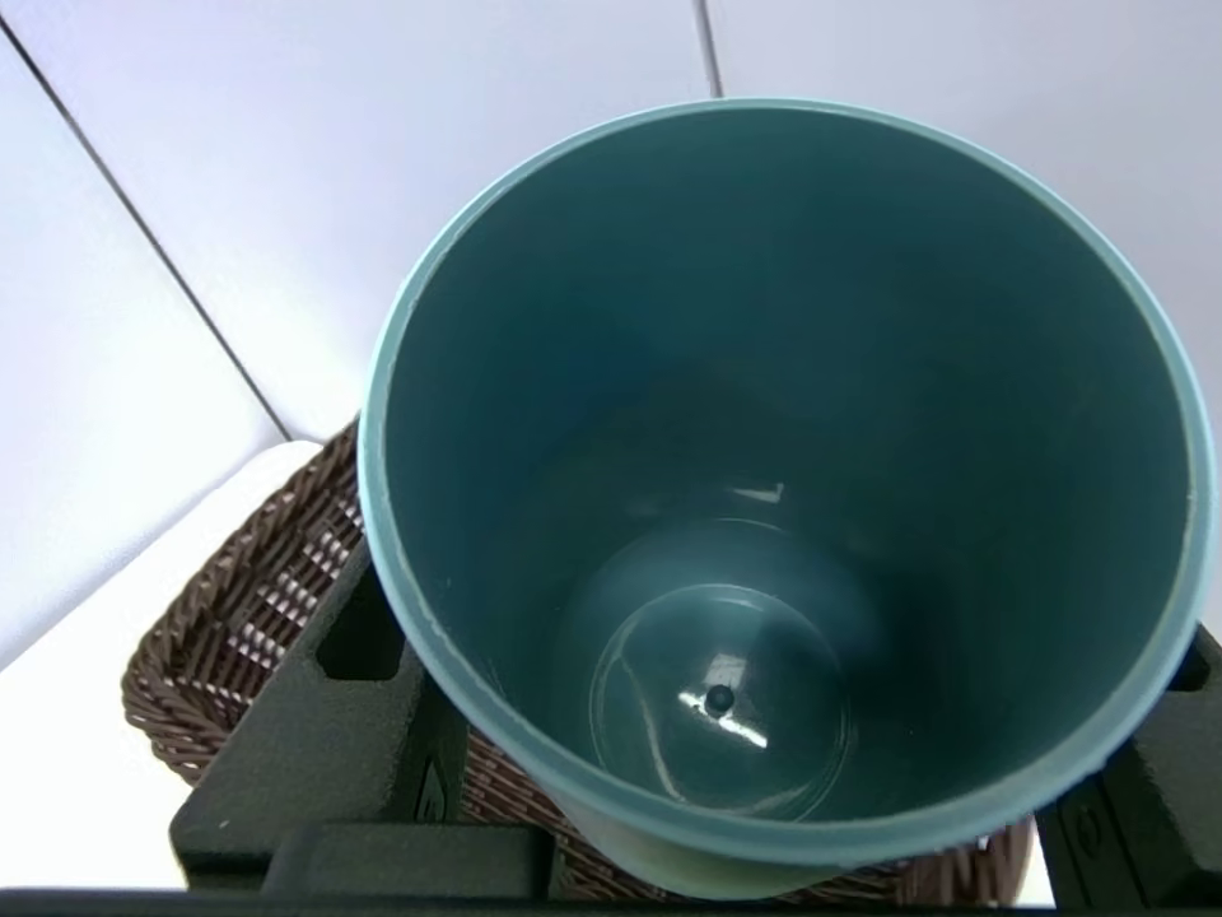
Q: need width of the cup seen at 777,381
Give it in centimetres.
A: 7.2 cm
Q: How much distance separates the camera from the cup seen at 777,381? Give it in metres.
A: 0.127 m
